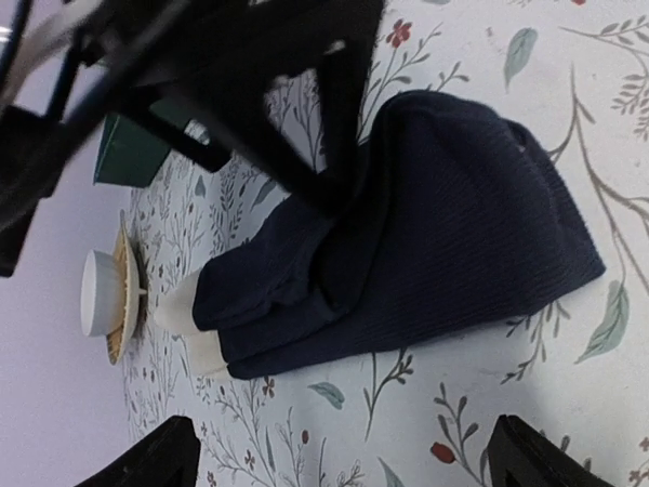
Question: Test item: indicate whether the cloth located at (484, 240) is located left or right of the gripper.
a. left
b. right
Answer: b

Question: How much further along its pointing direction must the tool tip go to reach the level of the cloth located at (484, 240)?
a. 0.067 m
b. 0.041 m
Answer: b

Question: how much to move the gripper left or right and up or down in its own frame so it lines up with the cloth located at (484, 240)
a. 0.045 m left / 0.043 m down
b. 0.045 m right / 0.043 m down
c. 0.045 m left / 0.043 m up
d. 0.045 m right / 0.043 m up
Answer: d

